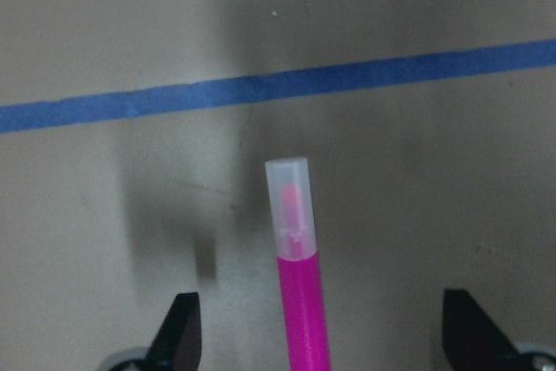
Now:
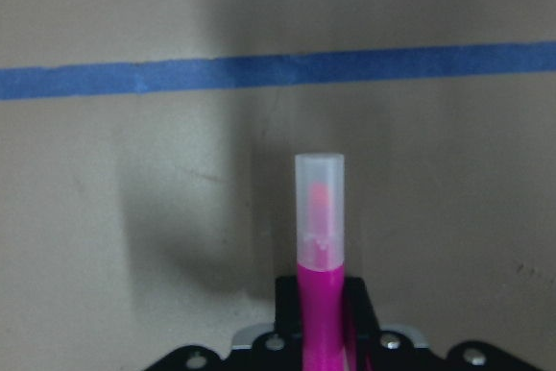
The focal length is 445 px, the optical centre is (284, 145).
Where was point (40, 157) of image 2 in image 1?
[50, 178]
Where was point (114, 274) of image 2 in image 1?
[120, 276]
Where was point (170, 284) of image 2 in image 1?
[169, 281]
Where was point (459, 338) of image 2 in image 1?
[428, 314]
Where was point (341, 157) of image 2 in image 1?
[305, 160]
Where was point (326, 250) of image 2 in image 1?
[299, 242]
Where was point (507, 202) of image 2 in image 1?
[460, 190]
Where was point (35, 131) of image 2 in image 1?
[44, 156]
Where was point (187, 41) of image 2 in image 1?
[169, 70]
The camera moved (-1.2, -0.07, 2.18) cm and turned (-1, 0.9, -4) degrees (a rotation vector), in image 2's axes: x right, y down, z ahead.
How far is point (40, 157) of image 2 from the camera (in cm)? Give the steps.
Match in image 1: (50, 178)
Lens distortion: small
Without the rotation = (50, 178) rotated by (1, -0.9, 4) degrees = (40, 154)
Disparity in y = 154 − 157 = -3 px, too small to triangulate
Estimated depth ≈ 14.2 cm
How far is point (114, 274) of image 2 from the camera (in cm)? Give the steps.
Match in image 1: (120, 276)
Lens distortion: small
Without the rotation = (120, 276) rotated by (1, -0.9, 4) degrees = (104, 256)
Disparity in y = 256 − 274 = -18 px
Pixels from centre = 256 − 145 = 111 px
Depth = (focal length × move down − pixels from centre × move ahead) / disparity = (445 × (-0.07) − 111 × 2.18) / (-18) = (-31.15 − 241.98) / (-18) = -273.13 / (-18) = 15.2 cm
